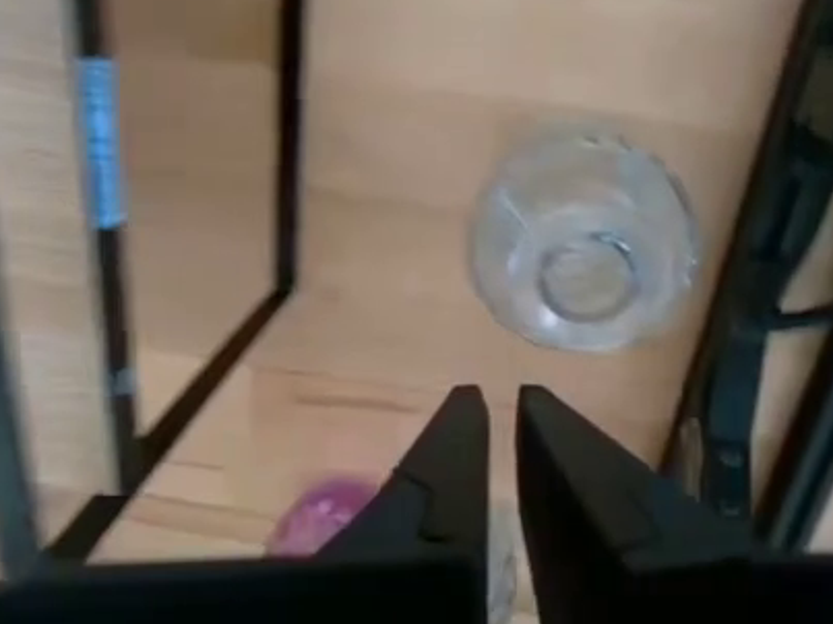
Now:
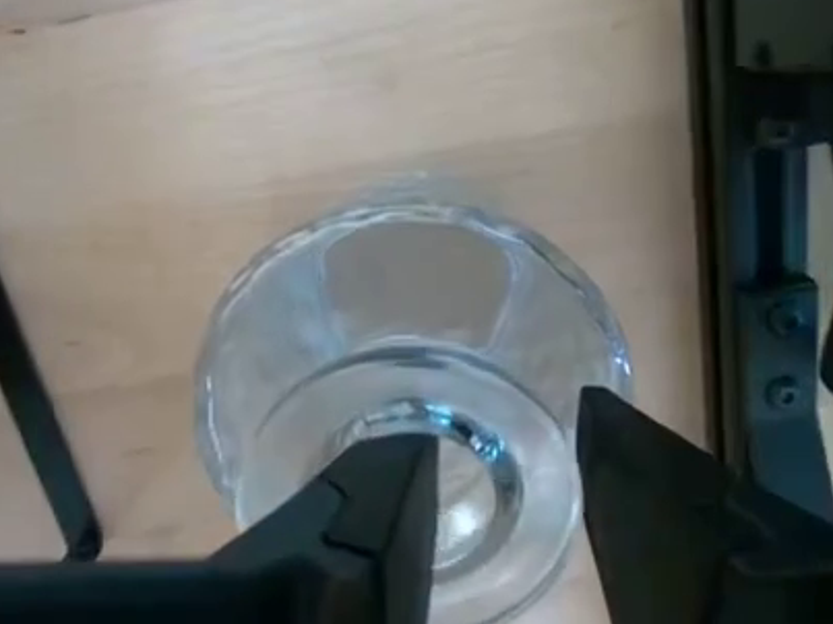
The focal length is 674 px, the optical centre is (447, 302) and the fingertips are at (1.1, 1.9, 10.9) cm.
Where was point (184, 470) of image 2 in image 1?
[362, 255]
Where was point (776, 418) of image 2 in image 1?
[741, 337]
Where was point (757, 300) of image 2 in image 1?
[755, 264]
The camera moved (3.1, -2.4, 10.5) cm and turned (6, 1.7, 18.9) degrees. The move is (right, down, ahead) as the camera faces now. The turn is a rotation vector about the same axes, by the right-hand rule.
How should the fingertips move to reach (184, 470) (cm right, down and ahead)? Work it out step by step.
In image 1: (362, 255)
Lens distortion: small
Without the rotation = (362, 255) rotated by (-6, -1.7, -18.9) degrees = (343, 358)
Shift in x = 343 − 184 = 159 px
Pixels from centre = 343 − 447 = -104 px
Depth = (focal length × move right − pixels from centre × move ahead) / shift = (674 × 3.1 − (-104) × 10.5) / 159 = (2089.4 − (-1092)) / 159 = 3181.4 / 159 = 20.0 cm
Right of the camera = (x − centre x) × depth / focal length = (184 − 447) × 20.0 / 674 = -7.8 cm
Down from the camera = (y − centre y) × depth / focal length = (470 − 302) × 20.0 / 674 = 5.0 cm
Offset = (right, down, depth) − fingertips = (-7.8, 5.0, 20.0) − (1.1, 1.9, 10.9) = (-8.9, 3.1, 9.1) cm
Between the fingers? no
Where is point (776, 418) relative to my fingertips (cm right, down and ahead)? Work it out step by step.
In image 1: (741, 337)
Lens distortion: small
Without the rotation = (741, 337) rotated by (-6, -1.7, -18.9) degrees = (726, 313)
Shift in y = 313 − 418 = -105 px
Pixels from centre = 313 − 302 = 11 px
Depth = (focal length × move down − pixels from centre × move ahead) / shift = (674 × (-2.4) − 11 × 10.5) / (-105) = (-1617.6 − 115.5) / (-105) = -1733.1 / (-105) = 16.5 cm
Right of the camera = (x − centre x) × depth / focal length = (776 − 447) × 16.5 / 674 = 8.1 cm
Down from the camera = (y − centre y) × depth / focal length = (418 − 302) × 16.5 / 674 = 2.8 cm
Offset = (right, down, depth) − fingertips = (8.1, 2.8, 16.5) − (1.1, 1.9, 10.9) = (7.0, 0.9, 5.6) cm
Between the fingers? no
